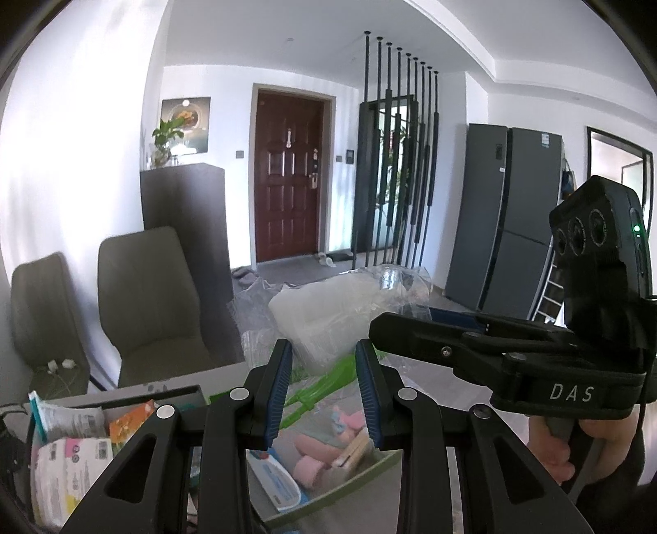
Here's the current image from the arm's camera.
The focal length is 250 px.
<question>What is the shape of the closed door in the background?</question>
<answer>Tall rectangle</answer>
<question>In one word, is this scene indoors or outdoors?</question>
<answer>Indoors</answer>
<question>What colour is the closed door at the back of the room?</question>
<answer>Dark reddish brown</answer>
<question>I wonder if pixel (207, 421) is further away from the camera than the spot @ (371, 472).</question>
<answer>no</answer>
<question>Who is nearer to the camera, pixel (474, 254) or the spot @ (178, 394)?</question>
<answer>the spot @ (178, 394)</answer>
